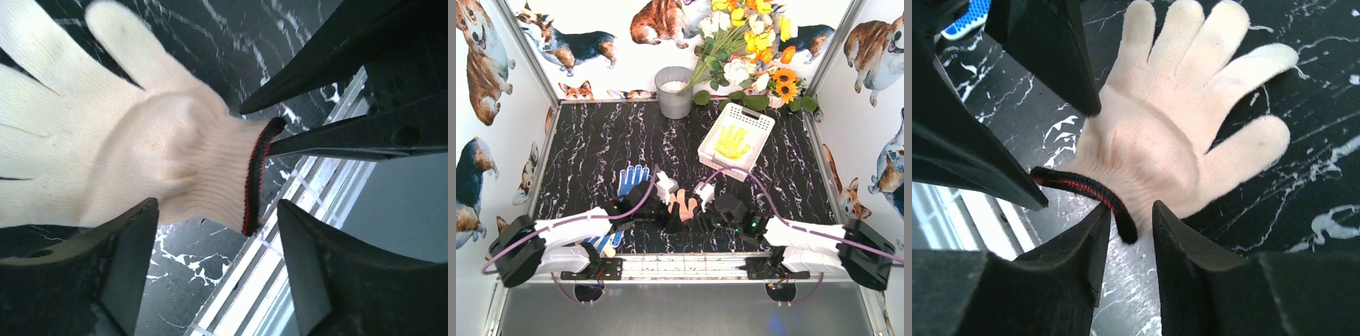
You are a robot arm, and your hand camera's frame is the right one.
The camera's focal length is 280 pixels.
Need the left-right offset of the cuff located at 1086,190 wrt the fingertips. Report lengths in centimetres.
Left by 2.2 cm
